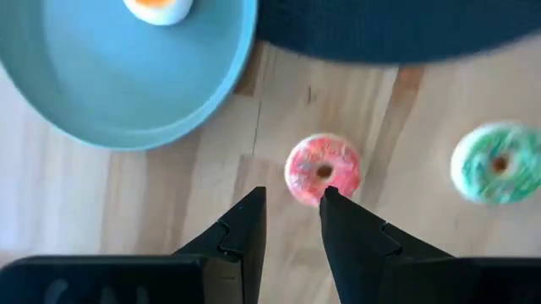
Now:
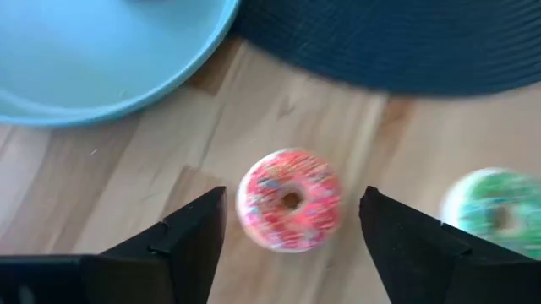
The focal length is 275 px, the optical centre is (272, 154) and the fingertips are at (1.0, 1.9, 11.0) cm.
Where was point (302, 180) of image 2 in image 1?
[329, 159]
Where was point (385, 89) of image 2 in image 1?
[395, 61]
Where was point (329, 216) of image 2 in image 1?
[352, 182]
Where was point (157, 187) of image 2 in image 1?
[226, 174]
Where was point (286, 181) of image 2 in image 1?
[317, 162]
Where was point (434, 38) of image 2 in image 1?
out of view
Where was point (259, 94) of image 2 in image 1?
[288, 86]
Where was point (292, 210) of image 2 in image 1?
[325, 178]
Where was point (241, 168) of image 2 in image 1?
[285, 149]
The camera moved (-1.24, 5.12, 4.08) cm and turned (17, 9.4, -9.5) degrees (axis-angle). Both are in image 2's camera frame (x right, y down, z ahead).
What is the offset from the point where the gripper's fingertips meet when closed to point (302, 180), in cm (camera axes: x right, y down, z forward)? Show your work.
In image 1: (329, 159)
Lens distortion: small
Corrected for the turn = (329, 159) rotated by (-17, -9.4, 9.5) degrees = (276, 249)
Shift in y = 249 − 180 = 69 px
Pixels from centre = 249 − 154 = 95 px
Depth = (focal length × move down − pixels from centre × move ahead) ÷ shift = (275 × 5.12 − 95 × 4.08) ÷ 69 = (1408 − 387.6) ÷ 69 = 1020.4 ÷ 69 = 14.8 cm
Right of the camera = (x − centre x) × depth ÷ focal length = (302 − 272) × 14.8 ÷ 275 = 1.6 cm
Down from the camera = (y − centre y) × depth ÷ focal length = (180 − 154) × 14.8 ÷ 275 = 1.4 cm
Offset = (right, down, depth) − fingertips = (1.6, 1.4, 14.8) − (1.0, 1.9, 11.0) = (0.6, -0.5, 3.8) cm
Between the fingers? no
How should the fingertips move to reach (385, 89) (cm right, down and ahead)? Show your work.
In image 1: (395, 61)
Lens distortion: small
Corrected for the turn = (395, 61) rotated by (-17, -9.4, 9.5) degrees = (346, 164)
Shift in y = 164 − 89 = 75 px
Pixels from centre = 164 − 154 = 10 px
Depth = (focal length × move down − pixels from centre × move ahead) ÷ shift = (275 × 5.12 − 10 × 4.08) ÷ 75 = (1408 − 40.8) ÷ 75 = 1367.2 ÷ 75 = 18.2 cm
Right of the camera = (x − centre x) × depth ÷ focal length = (385 − 272) × 18.2 ÷ 275 = 7.5 cm
Down from the camera = (y − centre y) × depth ÷ focal length = (89 − 154) × 18.2 ÷ 275 = -4.3 cm
Offset = (right, down, depth) − fingertips = (7.5, -4.3, 18.2) − (1.0, 1.9, 11.0) = (6.5, -6.2, 7.2) cm
Between the fingers? no
